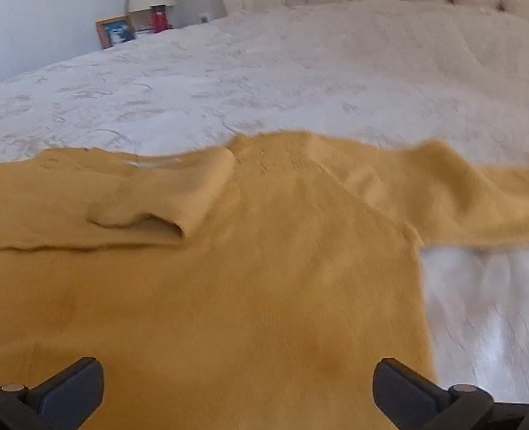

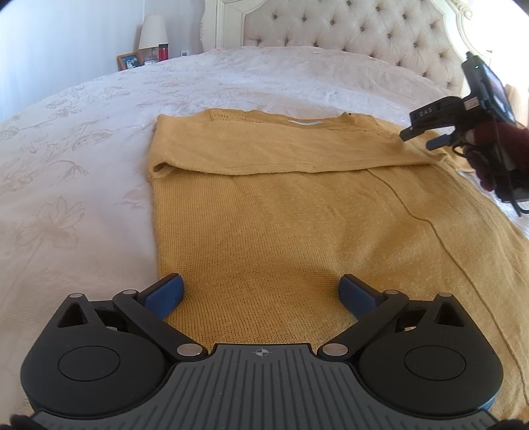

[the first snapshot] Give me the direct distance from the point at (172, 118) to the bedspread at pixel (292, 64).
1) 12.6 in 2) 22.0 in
1
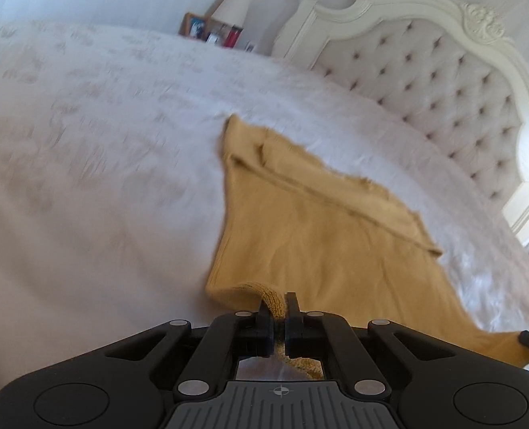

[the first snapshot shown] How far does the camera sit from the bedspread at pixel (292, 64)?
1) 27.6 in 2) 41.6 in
1
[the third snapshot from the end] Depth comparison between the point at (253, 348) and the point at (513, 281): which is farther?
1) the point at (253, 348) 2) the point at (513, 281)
2
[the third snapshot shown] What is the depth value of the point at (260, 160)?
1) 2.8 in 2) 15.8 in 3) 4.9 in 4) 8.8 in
2
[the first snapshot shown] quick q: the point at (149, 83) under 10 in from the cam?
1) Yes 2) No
2
